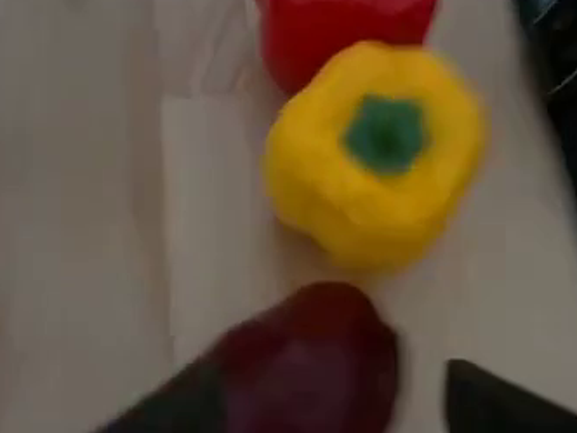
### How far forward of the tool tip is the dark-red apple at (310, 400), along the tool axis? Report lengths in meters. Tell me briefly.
Something like 0.046 m.

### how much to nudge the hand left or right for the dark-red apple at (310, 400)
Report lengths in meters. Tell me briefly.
Just about 0.004 m to the left.

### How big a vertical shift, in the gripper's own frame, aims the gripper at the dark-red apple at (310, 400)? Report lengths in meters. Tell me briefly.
It's 0.030 m down.

